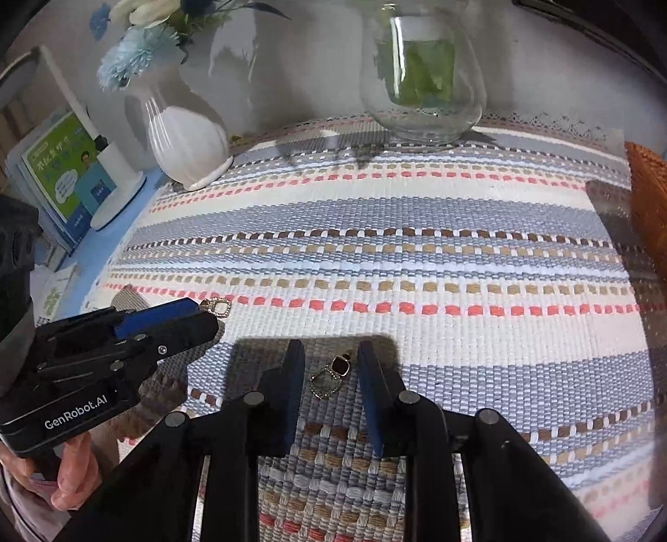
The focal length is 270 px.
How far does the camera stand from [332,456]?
10.0cm

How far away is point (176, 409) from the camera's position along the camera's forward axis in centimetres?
12.7

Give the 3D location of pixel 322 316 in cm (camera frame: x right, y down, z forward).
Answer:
(-0.6, 2.6, 14.6)

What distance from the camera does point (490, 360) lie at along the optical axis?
0.356ft

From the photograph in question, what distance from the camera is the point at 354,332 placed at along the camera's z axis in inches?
5.36

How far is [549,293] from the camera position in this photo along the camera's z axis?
0.117m

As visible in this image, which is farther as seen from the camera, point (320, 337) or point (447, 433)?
point (320, 337)

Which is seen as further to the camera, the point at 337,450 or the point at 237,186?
the point at 237,186

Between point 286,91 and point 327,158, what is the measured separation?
0.501 ft

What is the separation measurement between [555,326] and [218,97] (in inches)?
18.22

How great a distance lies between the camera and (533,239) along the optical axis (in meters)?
0.141

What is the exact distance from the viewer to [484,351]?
11.2 cm

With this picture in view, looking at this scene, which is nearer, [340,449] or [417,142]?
[340,449]

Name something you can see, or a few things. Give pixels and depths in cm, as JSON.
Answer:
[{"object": "black square stone", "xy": [332, 373], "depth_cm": 12.5}]

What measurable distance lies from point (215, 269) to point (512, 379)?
0.208 m

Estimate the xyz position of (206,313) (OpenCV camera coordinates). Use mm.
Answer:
(-73, 24, 137)

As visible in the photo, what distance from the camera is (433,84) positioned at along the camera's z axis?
0.183 metres

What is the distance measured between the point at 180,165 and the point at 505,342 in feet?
1.100
